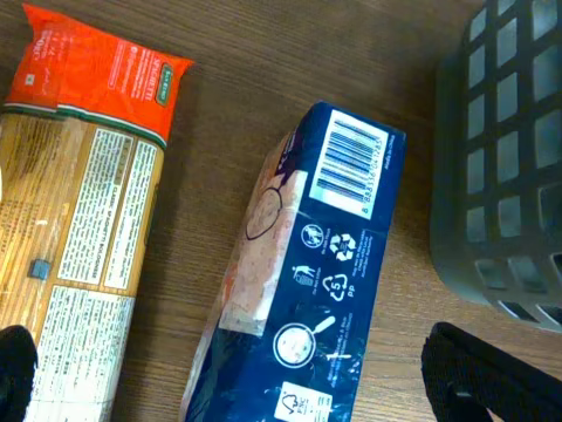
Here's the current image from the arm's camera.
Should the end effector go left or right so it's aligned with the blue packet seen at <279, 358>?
right
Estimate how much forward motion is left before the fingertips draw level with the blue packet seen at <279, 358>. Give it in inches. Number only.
1.5
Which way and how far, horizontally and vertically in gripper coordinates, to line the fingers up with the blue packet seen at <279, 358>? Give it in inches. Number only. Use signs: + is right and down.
0.6, 1.7
